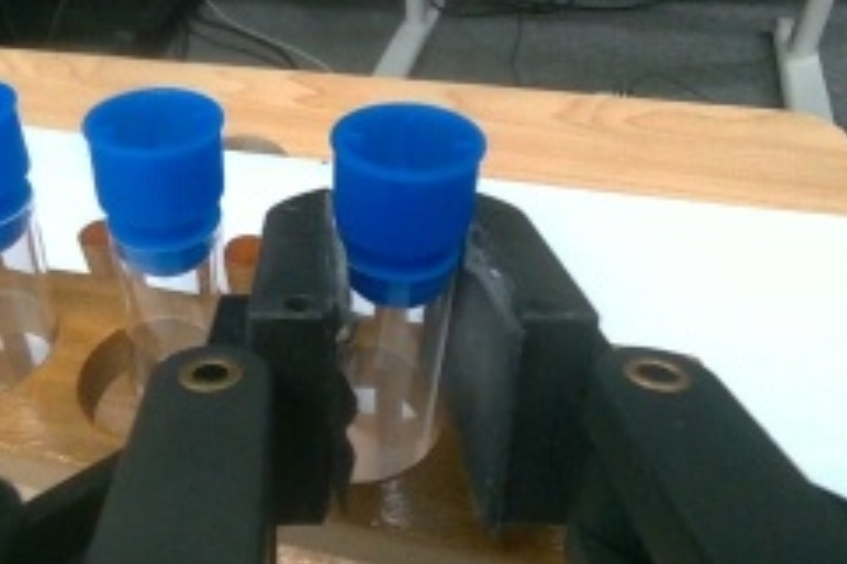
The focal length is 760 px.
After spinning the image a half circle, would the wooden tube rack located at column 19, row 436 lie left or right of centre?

right

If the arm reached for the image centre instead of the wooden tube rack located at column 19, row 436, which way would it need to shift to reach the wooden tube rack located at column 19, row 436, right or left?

left

